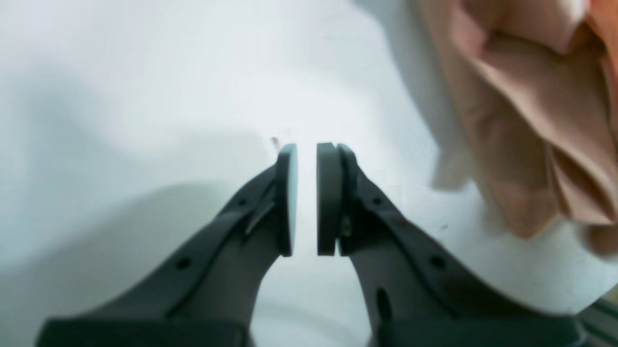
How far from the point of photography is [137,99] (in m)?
0.171

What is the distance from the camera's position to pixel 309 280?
0.576 feet

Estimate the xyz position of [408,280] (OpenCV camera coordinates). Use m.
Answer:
(0.022, 0.025, 0.063)

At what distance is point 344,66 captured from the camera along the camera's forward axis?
170mm

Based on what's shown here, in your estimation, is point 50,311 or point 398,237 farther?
point 50,311

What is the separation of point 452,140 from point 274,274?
0.147 metres

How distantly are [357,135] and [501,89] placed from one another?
86 millimetres

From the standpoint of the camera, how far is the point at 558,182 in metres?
0.155

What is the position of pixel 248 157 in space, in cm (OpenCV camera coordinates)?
(-4.3, -1.2, 17.1)

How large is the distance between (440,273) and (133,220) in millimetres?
188

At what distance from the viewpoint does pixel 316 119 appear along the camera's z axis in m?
0.171

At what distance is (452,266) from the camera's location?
0.201ft

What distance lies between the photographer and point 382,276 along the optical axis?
0.253ft

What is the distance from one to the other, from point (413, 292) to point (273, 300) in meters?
0.139

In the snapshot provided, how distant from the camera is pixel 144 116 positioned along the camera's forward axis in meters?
0.171

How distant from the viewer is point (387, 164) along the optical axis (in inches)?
6.77

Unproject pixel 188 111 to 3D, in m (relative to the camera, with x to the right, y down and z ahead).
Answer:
(-0.082, -0.043, 0.171)

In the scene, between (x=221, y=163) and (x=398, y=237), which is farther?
(x=221, y=163)

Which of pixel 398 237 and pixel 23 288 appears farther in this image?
pixel 23 288

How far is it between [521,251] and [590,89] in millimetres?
109

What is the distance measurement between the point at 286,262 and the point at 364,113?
111mm
